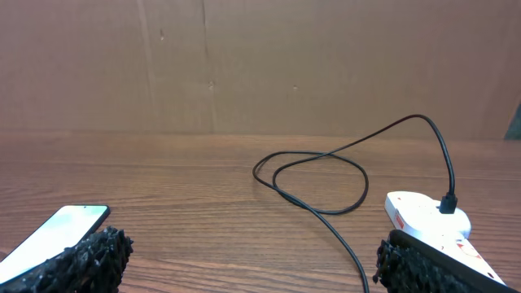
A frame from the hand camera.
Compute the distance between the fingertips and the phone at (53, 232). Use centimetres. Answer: Approx. 37.5 centimetres.
